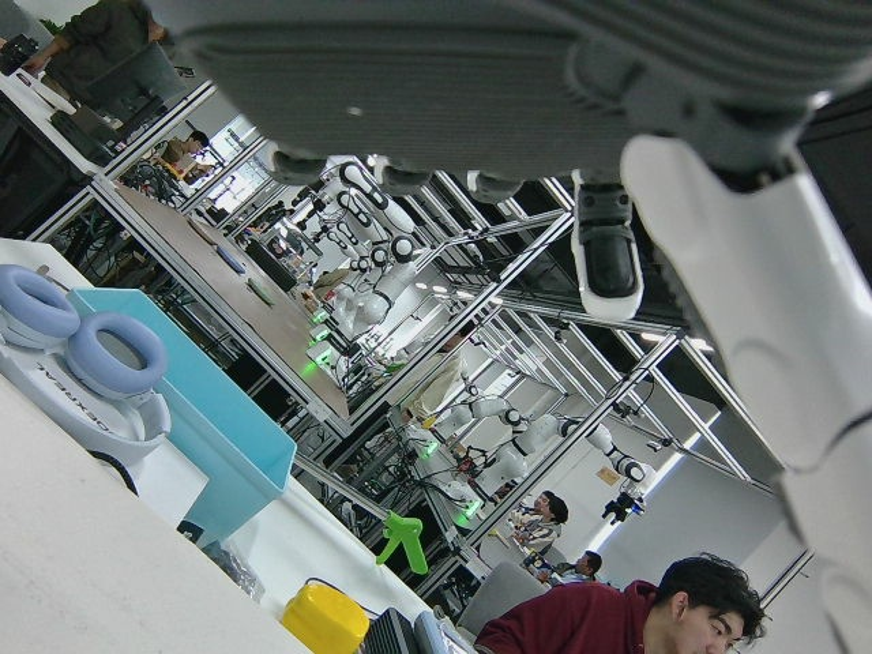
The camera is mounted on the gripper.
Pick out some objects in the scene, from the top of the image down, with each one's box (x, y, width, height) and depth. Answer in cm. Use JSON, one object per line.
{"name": "light blue plastic bin", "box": [68, 289, 228, 257], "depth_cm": 88.4}
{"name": "yellow plastic object", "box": [281, 583, 88, 71], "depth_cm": 68.1}

